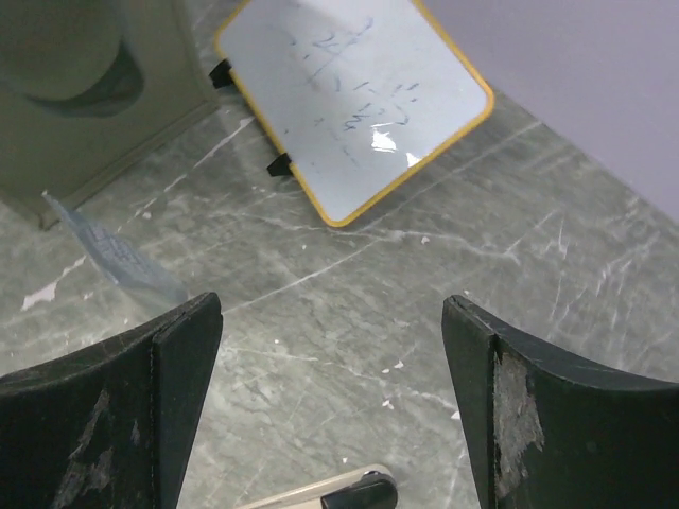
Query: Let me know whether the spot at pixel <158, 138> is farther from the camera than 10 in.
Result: Yes.
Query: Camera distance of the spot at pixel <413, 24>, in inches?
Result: The depth is 16.7 in.
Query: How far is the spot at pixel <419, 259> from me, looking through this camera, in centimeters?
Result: About 48.3 cm.
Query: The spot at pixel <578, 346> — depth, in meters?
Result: Looks like 0.471 m.
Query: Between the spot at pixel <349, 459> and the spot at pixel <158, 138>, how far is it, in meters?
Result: I'd say 0.413 m.
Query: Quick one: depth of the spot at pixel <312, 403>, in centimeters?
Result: I'd estimate 41.8 cm.
